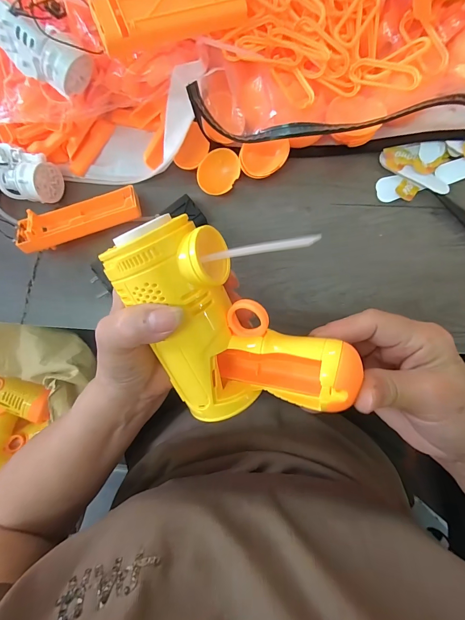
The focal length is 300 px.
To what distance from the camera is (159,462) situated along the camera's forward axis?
0.293 meters

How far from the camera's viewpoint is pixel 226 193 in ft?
0.940

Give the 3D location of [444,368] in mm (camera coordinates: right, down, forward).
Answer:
(122, 34, 175)

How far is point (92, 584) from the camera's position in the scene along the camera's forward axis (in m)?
0.164

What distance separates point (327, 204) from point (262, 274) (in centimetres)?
8.9

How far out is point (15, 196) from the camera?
269 mm

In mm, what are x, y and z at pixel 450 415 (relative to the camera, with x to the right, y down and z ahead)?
(120, 58, 167)

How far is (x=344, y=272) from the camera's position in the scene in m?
0.285

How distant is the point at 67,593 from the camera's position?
16.3cm

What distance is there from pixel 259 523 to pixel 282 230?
0.234 meters

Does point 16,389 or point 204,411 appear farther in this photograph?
point 16,389

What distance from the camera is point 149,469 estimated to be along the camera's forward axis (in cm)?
29.5

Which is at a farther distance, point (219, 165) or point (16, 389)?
point (16, 389)

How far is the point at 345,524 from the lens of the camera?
18.5 centimetres

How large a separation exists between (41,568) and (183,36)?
14.56 inches

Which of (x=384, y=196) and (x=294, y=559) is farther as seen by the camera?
(x=384, y=196)

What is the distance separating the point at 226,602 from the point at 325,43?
0.386 m

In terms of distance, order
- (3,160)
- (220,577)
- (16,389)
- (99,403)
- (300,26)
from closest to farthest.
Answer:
(220,577) → (99,403) → (300,26) → (3,160) → (16,389)

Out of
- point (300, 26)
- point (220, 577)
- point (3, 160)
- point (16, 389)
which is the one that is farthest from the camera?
point (16, 389)

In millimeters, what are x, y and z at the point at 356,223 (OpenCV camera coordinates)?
(116, -81, 285)

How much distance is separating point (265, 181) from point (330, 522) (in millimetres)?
274

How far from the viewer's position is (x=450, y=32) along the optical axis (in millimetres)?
254

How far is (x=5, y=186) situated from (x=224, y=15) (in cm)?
23.2
